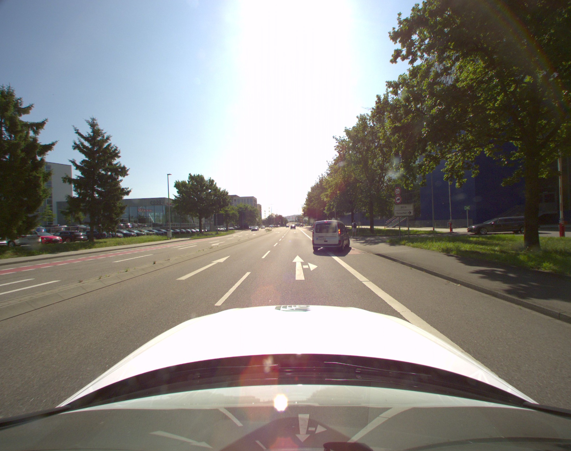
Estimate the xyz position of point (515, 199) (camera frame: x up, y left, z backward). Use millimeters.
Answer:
(3196, -29967, -28335)

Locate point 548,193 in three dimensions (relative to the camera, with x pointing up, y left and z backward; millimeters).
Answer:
(3764, -32026, -26391)

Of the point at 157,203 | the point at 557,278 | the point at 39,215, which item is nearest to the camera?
the point at 557,278

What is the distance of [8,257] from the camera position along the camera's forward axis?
14.4 m

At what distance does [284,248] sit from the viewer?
14.0m

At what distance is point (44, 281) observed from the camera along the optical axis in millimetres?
6501

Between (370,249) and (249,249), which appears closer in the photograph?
(370,249)

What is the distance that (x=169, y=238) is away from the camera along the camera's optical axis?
3285 cm

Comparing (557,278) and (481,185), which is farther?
(481,185)

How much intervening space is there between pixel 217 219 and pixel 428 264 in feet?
150

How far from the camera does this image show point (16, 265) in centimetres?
1218

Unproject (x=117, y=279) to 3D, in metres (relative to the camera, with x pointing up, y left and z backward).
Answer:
(-1.51, 4.76, -5.92)

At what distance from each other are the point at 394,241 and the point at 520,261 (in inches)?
318

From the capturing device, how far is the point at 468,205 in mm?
28325

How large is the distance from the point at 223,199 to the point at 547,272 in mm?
50469

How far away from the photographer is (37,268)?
31.6ft

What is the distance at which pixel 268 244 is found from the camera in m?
17.5

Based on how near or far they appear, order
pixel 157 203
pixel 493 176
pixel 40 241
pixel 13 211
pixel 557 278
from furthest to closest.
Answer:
pixel 157 203
pixel 493 176
pixel 40 241
pixel 13 211
pixel 557 278

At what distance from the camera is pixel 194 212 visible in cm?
4994

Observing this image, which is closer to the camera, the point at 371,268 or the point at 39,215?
the point at 371,268

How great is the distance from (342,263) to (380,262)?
59.8 inches

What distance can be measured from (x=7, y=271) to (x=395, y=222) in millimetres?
50567

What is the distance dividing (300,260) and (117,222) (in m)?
25.6
